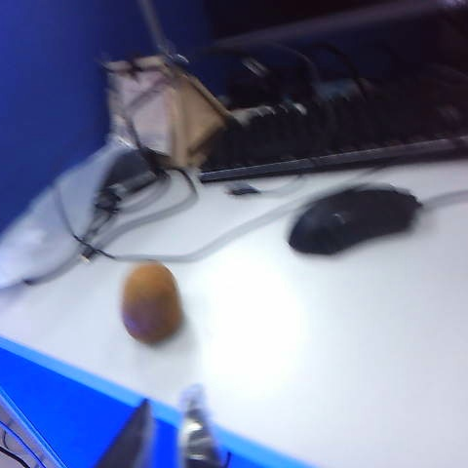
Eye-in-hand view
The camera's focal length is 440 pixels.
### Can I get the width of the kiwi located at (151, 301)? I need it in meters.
0.050

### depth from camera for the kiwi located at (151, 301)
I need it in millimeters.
348

